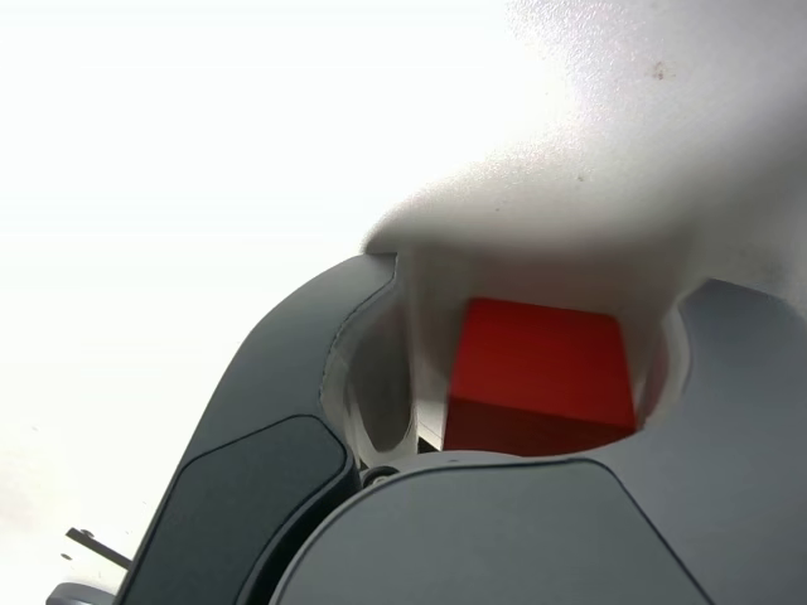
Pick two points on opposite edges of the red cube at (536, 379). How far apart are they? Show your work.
True span ≈ 3.9 cm
Endpoints: (453, 373), (629, 387)
Span in the image = sqrt((629 - 453)^2 + (387 - 373)^2) = 177 px
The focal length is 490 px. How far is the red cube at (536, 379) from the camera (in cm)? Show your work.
Distance = focal length * true span / span in the image = 490 * 3.9 / 177 = 10.8 cm
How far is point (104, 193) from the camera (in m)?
0.15
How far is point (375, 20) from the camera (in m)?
0.10
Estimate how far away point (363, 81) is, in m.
0.11
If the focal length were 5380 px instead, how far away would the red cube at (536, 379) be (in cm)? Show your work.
Distance = focal length * true span / span in the image = 5380 * 3.9 / 177 = 118.5 cm
